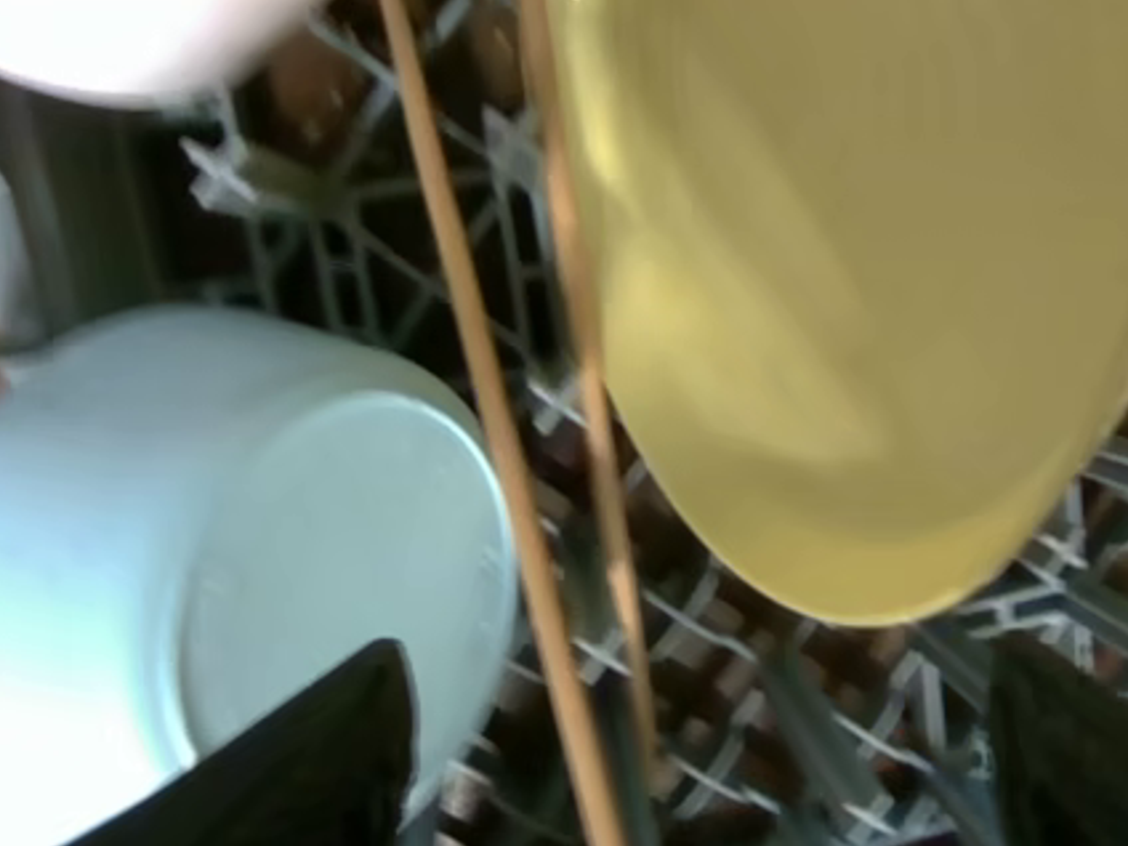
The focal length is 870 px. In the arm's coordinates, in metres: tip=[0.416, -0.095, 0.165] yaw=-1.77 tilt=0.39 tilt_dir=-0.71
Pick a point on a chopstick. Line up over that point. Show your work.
Chopstick: at (589, 767)
Where the gripper would land: (573, 462)
Error right in the picture ≈ -0.003 m
Error up in the picture ≈ -0.051 m
Picture right, in the arm's axes = (cos(yaw), sin(yaw)) = (cos(-1.77), sin(-1.77)) = (-0.198, -0.980)
Picture up, in the arm's axes = (-sin(yaw), cos(yaw)) = (0.980, -0.198)
Move = error right · picture right + error up · picture up = -0.003 · (-0.198, -0.980) + (-0.051) · (0.980, -0.198) = (-0.049, 0.013) m
Target = tip + move = (0.416, -0.095) + (-0.049, 0.013) = (0.367, -0.082) m
Length of the move = √((-0.049)² + 0.013²) = 0.051 m
Lined up before the move (within 0.02 m)? 0.051 ≥ 0.02, so no
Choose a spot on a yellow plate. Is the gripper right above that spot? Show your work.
Yellow plate: at (895, 107)
Where the gripper would land: (573, 462)
Error right in the picture ≈ 0.042 m
Error up in the picture ≈ 0.077 m
Picture right, in the arm's axes = (cos(yaw), sin(yaw)) = (cos(-1.77), sin(-1.77)) = (-0.198, -0.980)
Picture up, in the arm's axes = (-sin(yaw), cos(yaw)) = (0.980, -0.198)
Move = error right · picture right + error up · picture up = 0.042 · (-0.198, -0.980) + 0.077 · (0.980, -0.198) = (0.067, -0.056) m
Target = tip + move = (0.416, -0.095) + (0.067, -0.056) = (0.483, -0.151) m
Length of the move = √(0.067² + (-0.056)²) = 0.087 m
Lined up (within 0.02 m)? 0.087 ≥ 0.02, so no
